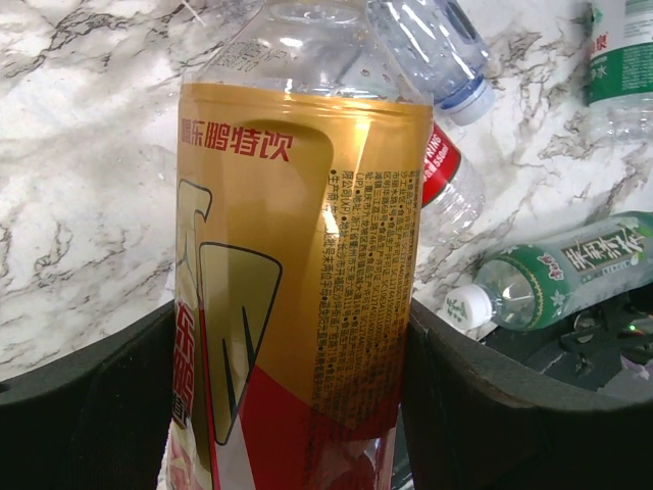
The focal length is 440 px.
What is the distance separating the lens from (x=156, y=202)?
252 millimetres

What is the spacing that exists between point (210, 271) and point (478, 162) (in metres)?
0.306

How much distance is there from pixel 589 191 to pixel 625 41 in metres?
0.127

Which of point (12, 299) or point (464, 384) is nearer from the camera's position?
point (464, 384)

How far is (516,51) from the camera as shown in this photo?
0.366 m

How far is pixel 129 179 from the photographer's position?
0.804ft

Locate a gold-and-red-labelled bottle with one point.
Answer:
(303, 277)

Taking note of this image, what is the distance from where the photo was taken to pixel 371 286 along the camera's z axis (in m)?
0.100

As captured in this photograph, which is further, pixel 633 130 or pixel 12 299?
pixel 633 130

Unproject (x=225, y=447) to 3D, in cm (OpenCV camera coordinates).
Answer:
(-2.4, 4.9, 10.5)

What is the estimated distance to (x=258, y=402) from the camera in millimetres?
99

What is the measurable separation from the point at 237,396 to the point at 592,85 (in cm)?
41.8

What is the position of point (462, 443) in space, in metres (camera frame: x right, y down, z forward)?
(0.024, 0.035, 0.079)

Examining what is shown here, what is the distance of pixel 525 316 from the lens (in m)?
0.317

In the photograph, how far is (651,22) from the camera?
0.351 meters

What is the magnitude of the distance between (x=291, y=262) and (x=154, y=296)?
0.190 meters

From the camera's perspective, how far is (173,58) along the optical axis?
9.88 inches

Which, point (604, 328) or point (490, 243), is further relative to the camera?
point (604, 328)
